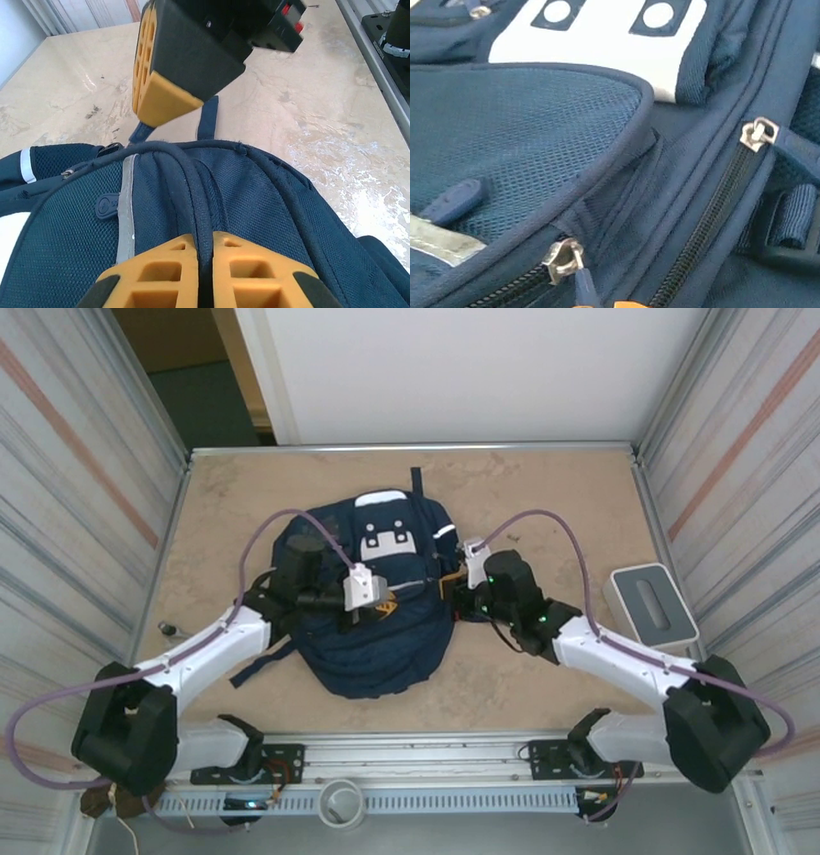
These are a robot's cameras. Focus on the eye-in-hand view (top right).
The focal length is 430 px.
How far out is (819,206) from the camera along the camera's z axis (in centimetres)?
16.4

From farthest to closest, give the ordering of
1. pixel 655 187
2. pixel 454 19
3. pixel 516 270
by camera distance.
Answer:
1. pixel 454 19
2. pixel 655 187
3. pixel 516 270

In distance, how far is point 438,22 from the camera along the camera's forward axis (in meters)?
0.270

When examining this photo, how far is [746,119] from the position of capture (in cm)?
16.5

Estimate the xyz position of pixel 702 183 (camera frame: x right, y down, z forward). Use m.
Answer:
(0.030, 0.010, 0.149)

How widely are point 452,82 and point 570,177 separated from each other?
92 millimetres

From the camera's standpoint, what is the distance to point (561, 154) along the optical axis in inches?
5.00

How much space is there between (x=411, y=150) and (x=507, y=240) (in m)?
0.073

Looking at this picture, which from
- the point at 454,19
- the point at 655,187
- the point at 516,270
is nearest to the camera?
the point at 516,270

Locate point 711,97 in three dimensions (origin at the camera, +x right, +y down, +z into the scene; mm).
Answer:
(37, -22, 169)

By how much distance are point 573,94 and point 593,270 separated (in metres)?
0.062

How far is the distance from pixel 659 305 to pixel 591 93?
7.3 centimetres

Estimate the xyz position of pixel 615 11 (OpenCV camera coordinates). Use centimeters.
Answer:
(0.0, -6.7, 20.7)

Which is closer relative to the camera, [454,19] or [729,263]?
[729,263]

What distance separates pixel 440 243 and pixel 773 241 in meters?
0.116

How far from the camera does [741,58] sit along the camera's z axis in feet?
0.588

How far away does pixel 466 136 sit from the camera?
0.491ft

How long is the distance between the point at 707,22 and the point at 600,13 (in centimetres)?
5.6

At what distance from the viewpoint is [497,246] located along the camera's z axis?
3.98 inches

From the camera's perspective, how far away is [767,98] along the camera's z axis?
6.78 inches

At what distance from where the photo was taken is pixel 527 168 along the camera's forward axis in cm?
12.6

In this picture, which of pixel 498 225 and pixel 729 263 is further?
pixel 729 263

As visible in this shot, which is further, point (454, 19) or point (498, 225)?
point (454, 19)
